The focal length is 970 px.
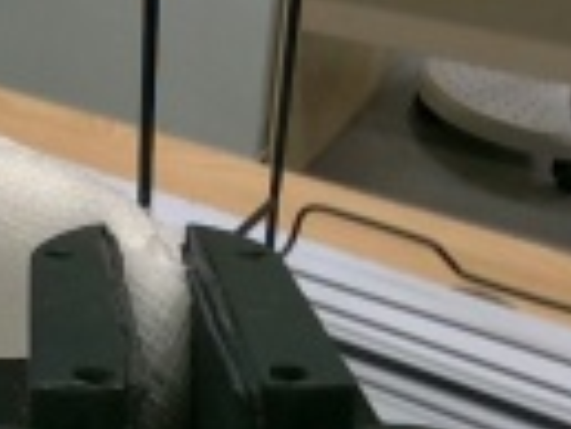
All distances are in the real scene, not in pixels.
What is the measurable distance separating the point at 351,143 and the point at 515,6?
0.580m

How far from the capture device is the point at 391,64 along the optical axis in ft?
7.354

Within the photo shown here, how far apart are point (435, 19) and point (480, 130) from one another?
439mm

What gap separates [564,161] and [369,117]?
16.08 inches

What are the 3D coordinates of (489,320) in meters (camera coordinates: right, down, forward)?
(0.087, 0.048, 0.461)

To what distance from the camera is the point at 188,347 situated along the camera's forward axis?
0.095 m

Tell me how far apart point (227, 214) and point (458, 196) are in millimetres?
1358

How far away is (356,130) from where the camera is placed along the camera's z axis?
207.7 centimetres

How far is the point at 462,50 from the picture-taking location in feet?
5.103

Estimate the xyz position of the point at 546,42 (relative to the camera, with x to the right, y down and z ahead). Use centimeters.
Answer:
(35.9, -24.6, 150.3)

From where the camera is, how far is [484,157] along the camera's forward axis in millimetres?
2017

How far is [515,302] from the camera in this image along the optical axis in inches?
19.97

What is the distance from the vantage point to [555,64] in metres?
1.513

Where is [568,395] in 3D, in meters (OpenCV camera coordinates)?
(0.110, 0.074, 0.422)

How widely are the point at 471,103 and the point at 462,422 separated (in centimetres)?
159.4

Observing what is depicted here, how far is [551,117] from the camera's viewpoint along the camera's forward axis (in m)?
1.938

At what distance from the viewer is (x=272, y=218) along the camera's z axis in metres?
0.402

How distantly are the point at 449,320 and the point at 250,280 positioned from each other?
0.371m
